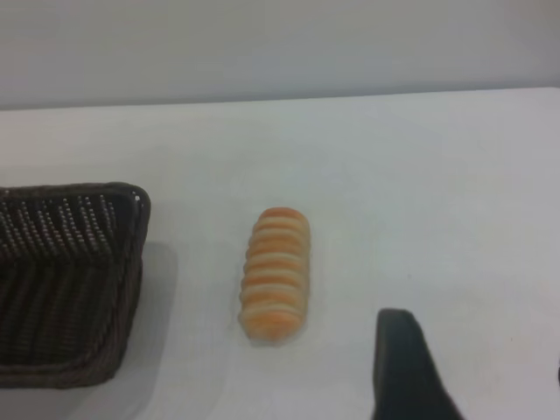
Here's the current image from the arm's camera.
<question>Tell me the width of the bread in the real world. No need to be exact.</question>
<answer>My estimate is 6 cm.</answer>
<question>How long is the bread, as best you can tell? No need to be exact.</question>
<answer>Best guess, 14 cm.</answer>
